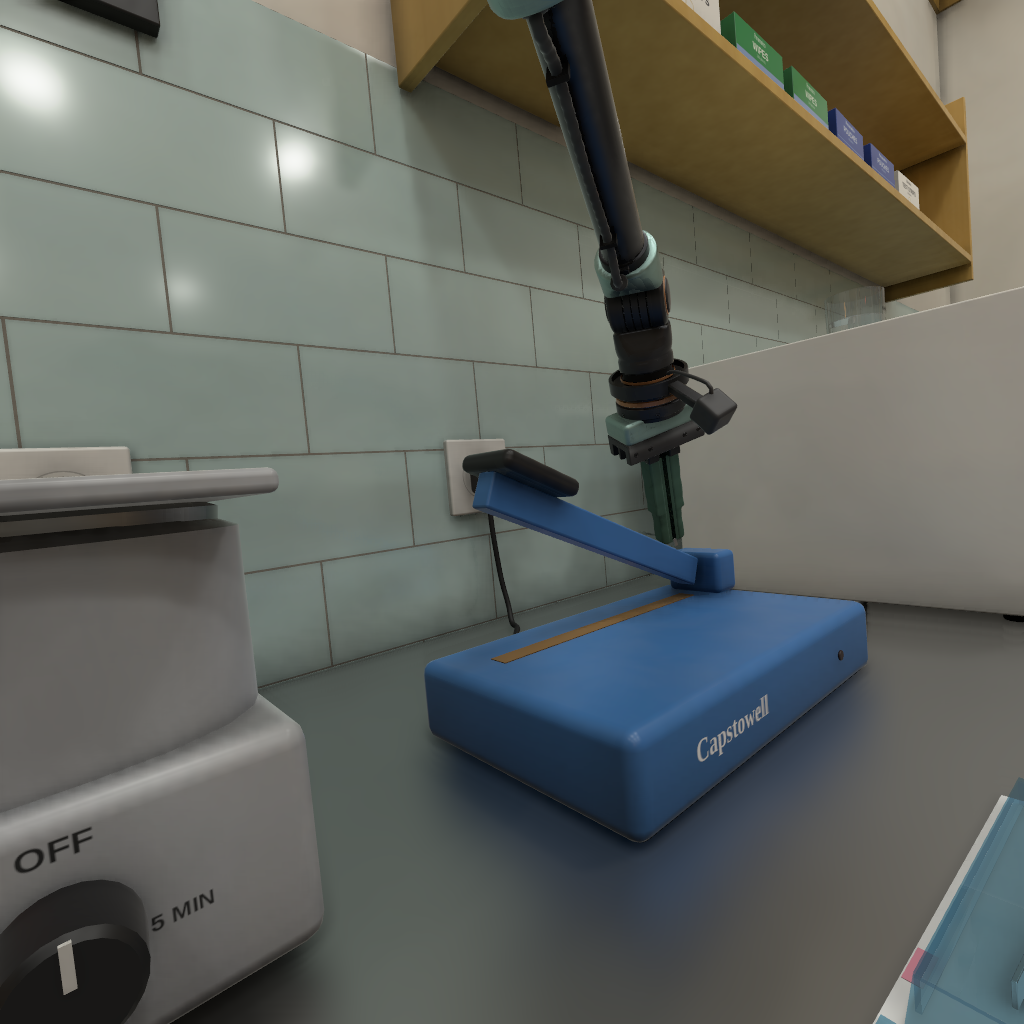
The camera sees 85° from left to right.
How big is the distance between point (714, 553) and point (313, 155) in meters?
0.52

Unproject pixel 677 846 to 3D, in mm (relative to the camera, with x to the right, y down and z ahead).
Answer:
(70, 141, 233)

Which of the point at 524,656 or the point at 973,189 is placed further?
the point at 973,189

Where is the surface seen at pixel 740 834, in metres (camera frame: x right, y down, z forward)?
(0.098, 0.138, 0.237)

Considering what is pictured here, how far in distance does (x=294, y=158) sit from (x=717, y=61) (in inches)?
19.55

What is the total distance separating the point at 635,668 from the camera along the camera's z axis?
308 mm

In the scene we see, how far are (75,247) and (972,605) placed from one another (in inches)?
30.83

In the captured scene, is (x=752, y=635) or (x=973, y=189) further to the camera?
(x=973, y=189)

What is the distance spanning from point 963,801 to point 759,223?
1.13 meters

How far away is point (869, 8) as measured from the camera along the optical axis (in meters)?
0.96

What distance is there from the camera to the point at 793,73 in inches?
30.33

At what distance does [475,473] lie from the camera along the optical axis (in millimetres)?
350

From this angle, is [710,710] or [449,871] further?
[710,710]

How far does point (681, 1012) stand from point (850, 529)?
0.51 metres

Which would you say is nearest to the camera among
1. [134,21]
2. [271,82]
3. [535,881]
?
[535,881]

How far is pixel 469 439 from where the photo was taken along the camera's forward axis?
2.051ft

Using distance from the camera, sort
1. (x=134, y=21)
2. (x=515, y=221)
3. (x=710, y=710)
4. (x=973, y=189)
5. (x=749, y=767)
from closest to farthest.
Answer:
1. (x=710, y=710)
2. (x=749, y=767)
3. (x=134, y=21)
4. (x=515, y=221)
5. (x=973, y=189)

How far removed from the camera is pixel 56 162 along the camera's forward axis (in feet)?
1.31

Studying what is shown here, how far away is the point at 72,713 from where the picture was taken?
154 millimetres

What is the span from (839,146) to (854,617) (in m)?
0.83

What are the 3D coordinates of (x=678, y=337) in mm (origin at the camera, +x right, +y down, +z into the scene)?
(273, -286, 909)

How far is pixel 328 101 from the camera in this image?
0.53 m

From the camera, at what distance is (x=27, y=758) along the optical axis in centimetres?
14.8
